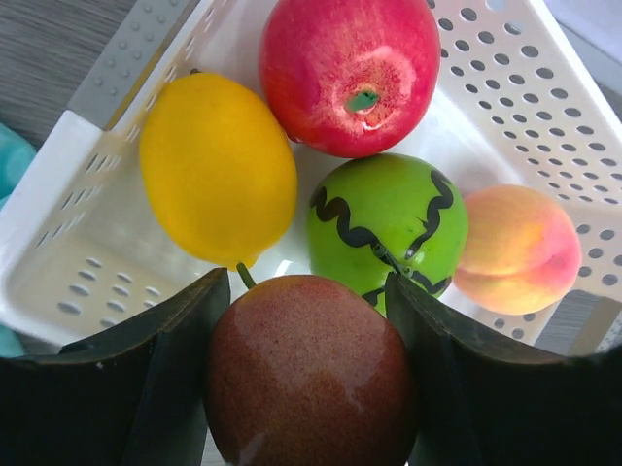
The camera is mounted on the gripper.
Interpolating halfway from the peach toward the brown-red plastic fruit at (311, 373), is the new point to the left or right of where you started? left
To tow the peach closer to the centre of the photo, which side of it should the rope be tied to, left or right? left
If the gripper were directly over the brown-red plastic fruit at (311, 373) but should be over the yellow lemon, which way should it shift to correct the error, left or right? left
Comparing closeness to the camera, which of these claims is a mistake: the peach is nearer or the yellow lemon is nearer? the peach is nearer
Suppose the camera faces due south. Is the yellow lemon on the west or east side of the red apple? east
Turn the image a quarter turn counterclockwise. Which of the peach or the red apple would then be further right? the peach
